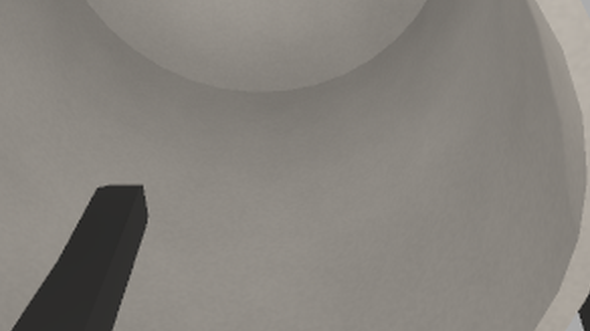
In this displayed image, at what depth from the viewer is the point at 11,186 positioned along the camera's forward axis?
0.121 meters

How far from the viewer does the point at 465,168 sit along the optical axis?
0.113 metres

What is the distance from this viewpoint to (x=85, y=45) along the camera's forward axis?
0.157 metres

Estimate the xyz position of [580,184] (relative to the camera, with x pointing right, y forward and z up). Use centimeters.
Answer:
(2.7, 7.4, -0.2)

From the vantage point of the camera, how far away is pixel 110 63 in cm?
16.0

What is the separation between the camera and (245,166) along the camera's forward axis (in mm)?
152

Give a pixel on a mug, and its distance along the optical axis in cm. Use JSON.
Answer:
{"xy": [172, 57], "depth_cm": 17.1}

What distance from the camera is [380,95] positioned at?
0.154 metres

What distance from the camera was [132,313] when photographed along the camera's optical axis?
11.9 centimetres

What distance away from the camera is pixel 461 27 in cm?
13.4
